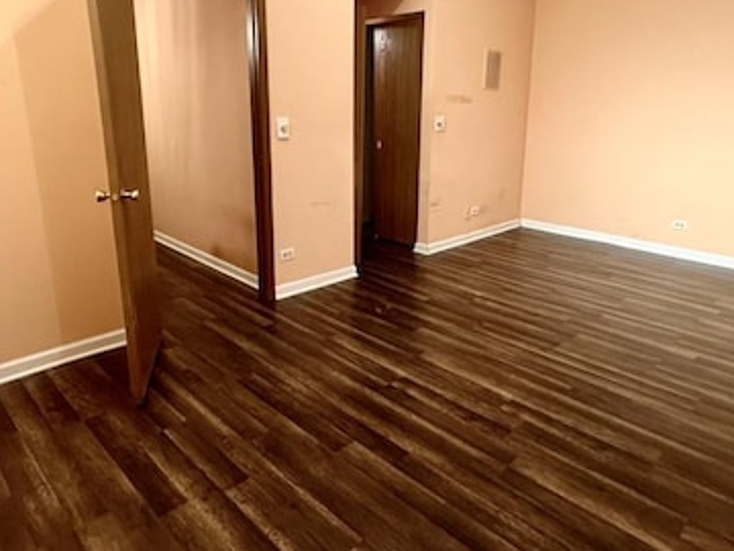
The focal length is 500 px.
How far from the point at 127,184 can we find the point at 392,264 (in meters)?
2.49

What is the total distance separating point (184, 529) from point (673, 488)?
1.74m

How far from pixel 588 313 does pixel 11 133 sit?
11.3 feet

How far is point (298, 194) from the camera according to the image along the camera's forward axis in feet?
11.5

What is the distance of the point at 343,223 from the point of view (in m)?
3.85

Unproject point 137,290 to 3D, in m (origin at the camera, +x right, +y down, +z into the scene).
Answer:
(-1.04, 0.05, 2.38)

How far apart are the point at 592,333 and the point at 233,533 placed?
2304 millimetres

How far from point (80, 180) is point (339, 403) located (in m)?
1.72

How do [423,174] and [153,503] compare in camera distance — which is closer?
[153,503]

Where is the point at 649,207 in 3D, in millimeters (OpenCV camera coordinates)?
(2786, -690, 4669)

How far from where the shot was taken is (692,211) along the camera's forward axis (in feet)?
14.4

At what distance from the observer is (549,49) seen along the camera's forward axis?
4.95m

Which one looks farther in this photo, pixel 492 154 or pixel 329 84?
pixel 492 154

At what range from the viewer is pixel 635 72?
4436 mm

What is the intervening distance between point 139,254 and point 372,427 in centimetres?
137

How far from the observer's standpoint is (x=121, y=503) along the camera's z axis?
6.25 ft

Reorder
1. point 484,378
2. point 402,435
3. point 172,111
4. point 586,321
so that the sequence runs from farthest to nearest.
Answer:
point 172,111 > point 586,321 > point 484,378 > point 402,435

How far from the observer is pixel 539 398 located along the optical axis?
2424mm

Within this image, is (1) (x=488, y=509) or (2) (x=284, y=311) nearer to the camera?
(1) (x=488, y=509)

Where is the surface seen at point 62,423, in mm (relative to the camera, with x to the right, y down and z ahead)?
(-1302, 613, 2334)

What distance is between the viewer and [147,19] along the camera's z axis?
14.4 ft

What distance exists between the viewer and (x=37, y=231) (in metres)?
2.56

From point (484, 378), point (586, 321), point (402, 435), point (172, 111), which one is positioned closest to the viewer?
point (402, 435)
